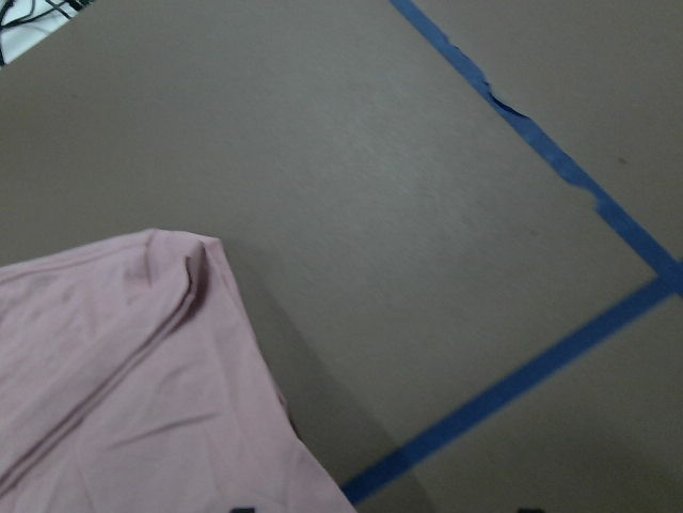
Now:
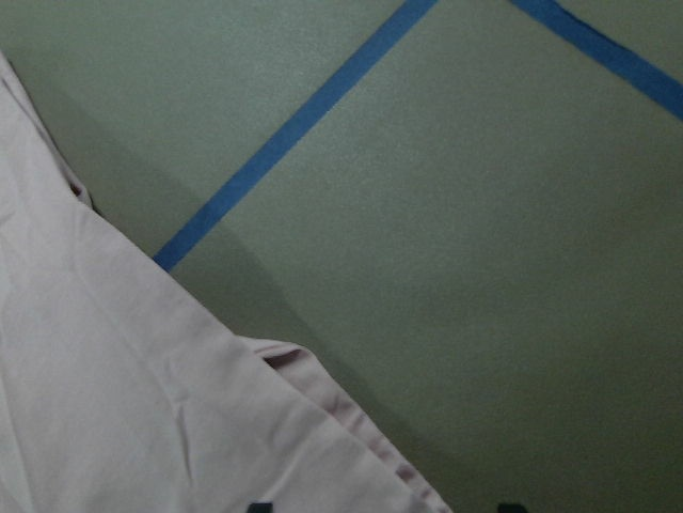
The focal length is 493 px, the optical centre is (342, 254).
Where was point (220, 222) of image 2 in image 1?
[411, 472]
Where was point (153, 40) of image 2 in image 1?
[362, 271]
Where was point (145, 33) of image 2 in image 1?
[355, 263]
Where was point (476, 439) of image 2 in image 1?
out of view
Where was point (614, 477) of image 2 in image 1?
out of view
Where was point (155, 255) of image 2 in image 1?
[345, 486]
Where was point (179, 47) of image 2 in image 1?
[387, 286]
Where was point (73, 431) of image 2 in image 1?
out of view
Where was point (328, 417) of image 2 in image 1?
out of view
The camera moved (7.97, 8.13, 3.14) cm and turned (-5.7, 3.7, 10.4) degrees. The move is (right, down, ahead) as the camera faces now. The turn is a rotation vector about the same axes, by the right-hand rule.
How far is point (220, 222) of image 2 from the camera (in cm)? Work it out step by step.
In image 1: (411, 472)
Lens distortion: small
Without the rotation = (411, 472) rotated by (5.7, -3.7, -10.4) degrees = (409, 402)
Parallax in x = 409 − 220 = 189 px
Pixels from centre = 409 − 342 = 67 px
Depth = (focal length × move right − pixels from centre × move ahead) / parallax = (493 × 7.97 − 67 × 3.14) / 189 = (3929.21 − 210.38) / 189 = 3718.83 / 189 = 19.7 cm
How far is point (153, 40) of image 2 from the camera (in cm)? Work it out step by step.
In image 1: (362, 271)
Lens distortion: small
Without the rotation = (362, 271) rotated by (5.7, -3.7, -10.4) degrees = (329, 221)
Parallax in y = 221 − 40 = 181 px
Pixels from centre = 221 − 254 = -33 px
Depth = (focal length × move down − pixels from centre × move ahead) / parallax = (493 × 8.13 − (-33) × 3.14) / 181 = (4008.09 − (-103.62)) / 181 = 4111.71 / 181 = 22.7 cm
